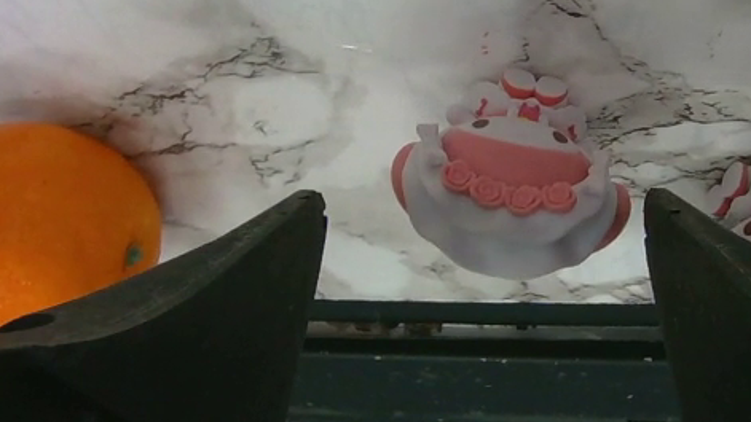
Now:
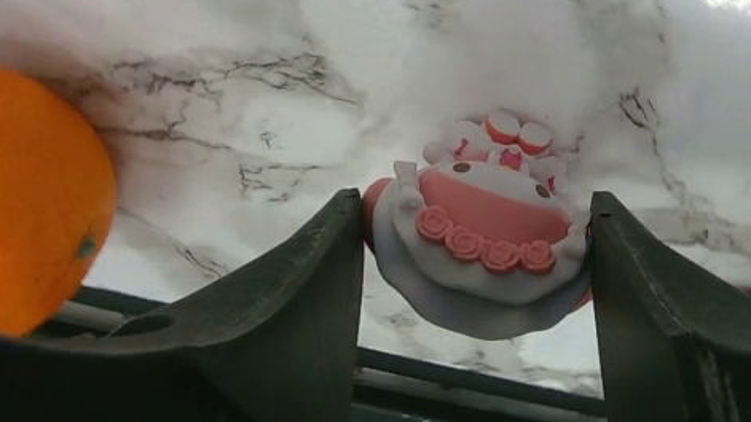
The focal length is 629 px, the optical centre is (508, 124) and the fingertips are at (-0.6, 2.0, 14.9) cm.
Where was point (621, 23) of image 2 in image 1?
out of view
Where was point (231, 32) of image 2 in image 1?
[194, 38]
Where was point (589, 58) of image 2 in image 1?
out of view
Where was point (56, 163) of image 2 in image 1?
[84, 188]
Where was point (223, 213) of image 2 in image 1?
[255, 205]
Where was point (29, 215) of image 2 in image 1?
[69, 235]
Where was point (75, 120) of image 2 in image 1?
[105, 153]
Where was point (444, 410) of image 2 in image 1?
[518, 347]
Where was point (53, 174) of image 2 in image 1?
[83, 198]
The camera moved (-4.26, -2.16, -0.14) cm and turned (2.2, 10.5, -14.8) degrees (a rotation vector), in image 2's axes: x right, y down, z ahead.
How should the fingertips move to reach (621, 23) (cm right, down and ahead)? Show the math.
Match in image 1: out of view, so can't triangulate
Depth by eye ≈ 15.8 cm
Right of the camera = (x − centre x) × depth / focal length = (621 − 508) × 15.8 / 629 = 2.8 cm
Down from the camera = (y − centre y) × depth / focal length = (23 − 124) × 15.8 / 629 = -2.5 cm
From the fingertips = (right, down, depth) − fingertips = (2.8, -2.5, 15.8) − (-0.6, 2.0, 14.9) = (3.4, -4.5, 0.9) cm
Between the fingers? no
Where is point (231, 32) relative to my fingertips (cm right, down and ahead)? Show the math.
Match in image 1: (194, 38)
Lens distortion: small
Corrected for the turn = (194, 38) rotated by (-2.2, -10.5, 14.8) degrees = (73, -47)
Disparity in x = 73 − 231 = -158 px
Pixels from centre = 73 − 508 = -435 px
Depth = (focal length × move right − pixels from centre × move ahead) / disparity = (629 × (-4.26) − (-435) × (-0.14)) / (-158) = (-2679.54 − 60.9) / (-158) = -2740.44 / (-158) = 17.3 cm
Right of the camera = (x − centre x) × depth / focal length = (231 − 508) × 17.3 / 629 = -7.6 cm
Down from the camera = (y − centre y) × depth / focal length = (32 − 124) × 17.3 / 629 = -2.5 cm
From the fingertips = (right, down, depth) − fingertips = (-7.6, -2.5, 17.3) − (-0.6, 2.0, 14.9) = (-7.0, -4.5, 2.4) cm
Between the fingers? no
